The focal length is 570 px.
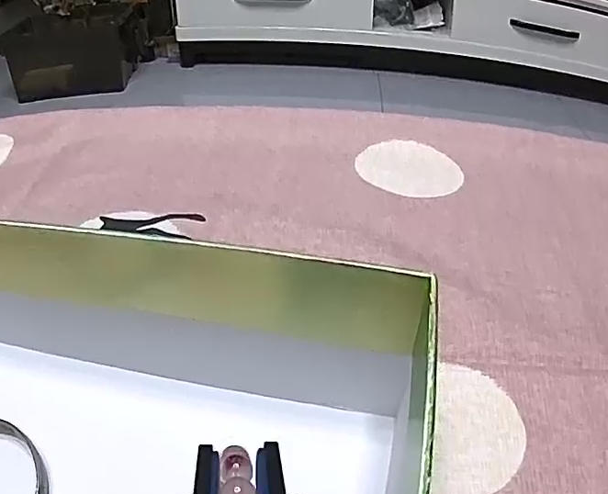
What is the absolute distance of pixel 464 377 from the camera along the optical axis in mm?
230

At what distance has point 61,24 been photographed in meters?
1.543

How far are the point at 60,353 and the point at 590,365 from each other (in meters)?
0.240

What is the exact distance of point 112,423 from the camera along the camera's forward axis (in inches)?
7.98

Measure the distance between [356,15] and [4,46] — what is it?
1076mm

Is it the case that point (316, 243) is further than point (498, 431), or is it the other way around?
point (316, 243)

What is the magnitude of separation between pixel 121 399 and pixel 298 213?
0.501ft

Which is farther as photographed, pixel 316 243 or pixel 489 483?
pixel 316 243

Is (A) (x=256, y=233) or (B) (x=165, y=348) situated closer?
(B) (x=165, y=348)

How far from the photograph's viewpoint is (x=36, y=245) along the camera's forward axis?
18.8cm

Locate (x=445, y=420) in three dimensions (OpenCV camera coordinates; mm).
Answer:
(57, 67, 212)

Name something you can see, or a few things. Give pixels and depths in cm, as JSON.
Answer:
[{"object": "green box", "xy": [103, 259], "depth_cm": 18.7}]

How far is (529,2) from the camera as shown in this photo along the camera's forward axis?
150.3 cm

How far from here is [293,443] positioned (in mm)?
200

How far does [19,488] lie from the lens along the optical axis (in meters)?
0.176

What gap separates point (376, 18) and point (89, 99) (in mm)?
891

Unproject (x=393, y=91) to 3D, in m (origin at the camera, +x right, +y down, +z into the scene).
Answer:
(0.267, -0.459, 1.612)

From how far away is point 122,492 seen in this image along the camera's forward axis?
0.179 m
